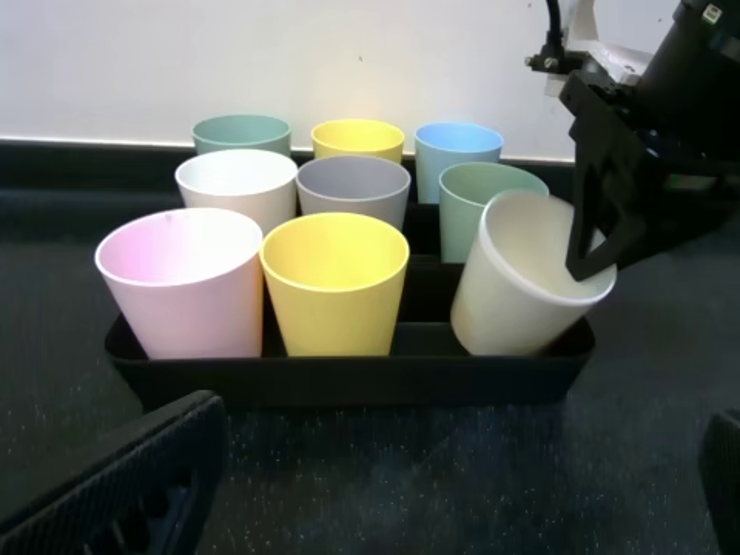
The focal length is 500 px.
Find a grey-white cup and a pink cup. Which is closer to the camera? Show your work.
Grey-white cup: pixel (347, 184), depth ≈ 35.4 cm
Pink cup: pixel (176, 261), depth ≈ 26.6 cm
Compare the depths: 26.6 < 35.4
Closer: pink cup
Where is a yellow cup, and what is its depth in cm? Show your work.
Location: (333, 253)
Opposite edges: (334, 213), (334, 355)
Apparent size = 355 − 213 = 142 px
True size ≈ 7.9 cm
Depth = focal length × true size / apparent size = 500 × 7.9 / 142 = 27.8 cm
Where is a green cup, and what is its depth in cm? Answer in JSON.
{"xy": [474, 182], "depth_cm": 36.2}
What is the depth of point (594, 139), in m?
0.21
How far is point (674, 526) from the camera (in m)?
0.24
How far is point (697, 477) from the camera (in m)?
0.26
